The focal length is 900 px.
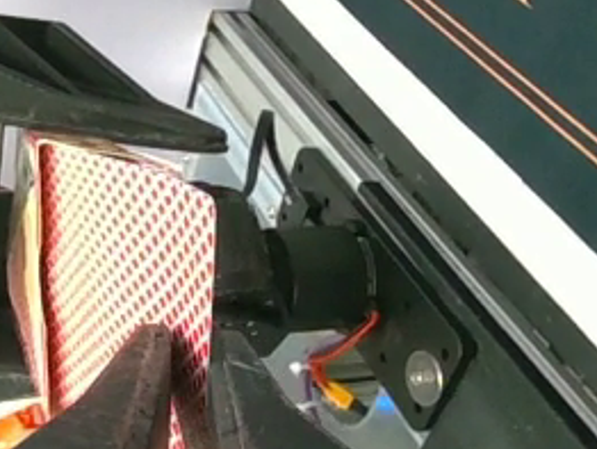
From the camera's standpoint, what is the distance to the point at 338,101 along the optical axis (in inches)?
23.02

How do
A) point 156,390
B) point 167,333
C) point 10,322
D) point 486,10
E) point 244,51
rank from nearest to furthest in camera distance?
point 156,390 → point 167,333 → point 10,322 → point 486,10 → point 244,51

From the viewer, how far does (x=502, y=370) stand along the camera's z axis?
455 mm

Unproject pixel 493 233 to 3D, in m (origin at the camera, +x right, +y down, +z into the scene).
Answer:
(0.096, 0.005, 0.461)

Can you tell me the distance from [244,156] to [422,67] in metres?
0.219

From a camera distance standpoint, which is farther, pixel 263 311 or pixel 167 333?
pixel 263 311

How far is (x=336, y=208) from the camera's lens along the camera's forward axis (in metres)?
0.574

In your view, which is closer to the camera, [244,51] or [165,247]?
[165,247]

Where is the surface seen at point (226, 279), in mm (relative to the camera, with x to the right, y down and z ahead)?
(-37, 28, 457)

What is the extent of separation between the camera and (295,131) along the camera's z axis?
0.631 metres

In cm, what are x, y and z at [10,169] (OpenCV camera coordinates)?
(-9.2, -1.7, 27.8)

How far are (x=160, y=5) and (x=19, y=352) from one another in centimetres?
51.3

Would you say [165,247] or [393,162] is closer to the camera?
[165,247]

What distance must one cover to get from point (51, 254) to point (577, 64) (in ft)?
0.998

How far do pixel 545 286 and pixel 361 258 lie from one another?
0.419 feet

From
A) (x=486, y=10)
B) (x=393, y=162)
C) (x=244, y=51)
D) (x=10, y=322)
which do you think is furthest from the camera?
(x=244, y=51)

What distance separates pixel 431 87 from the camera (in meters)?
0.500

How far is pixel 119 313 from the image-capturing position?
157 mm

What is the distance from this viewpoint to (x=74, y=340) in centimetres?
17.2

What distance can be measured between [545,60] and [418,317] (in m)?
0.155

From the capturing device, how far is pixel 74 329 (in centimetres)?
17.1

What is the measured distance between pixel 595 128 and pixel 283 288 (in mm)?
186

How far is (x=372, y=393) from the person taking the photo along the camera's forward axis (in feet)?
1.822
